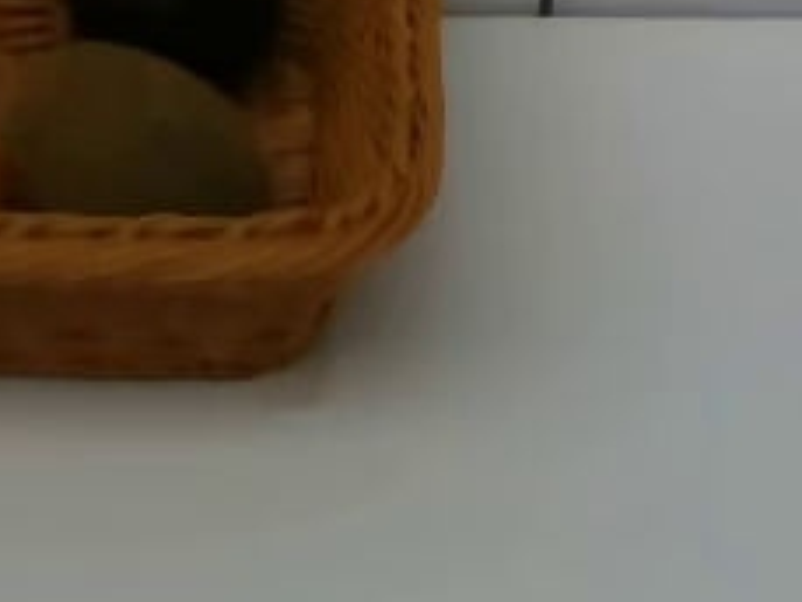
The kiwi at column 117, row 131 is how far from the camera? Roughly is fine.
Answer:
The depth of the kiwi at column 117, row 131 is 0.52m.
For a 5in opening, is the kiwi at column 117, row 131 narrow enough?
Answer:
yes
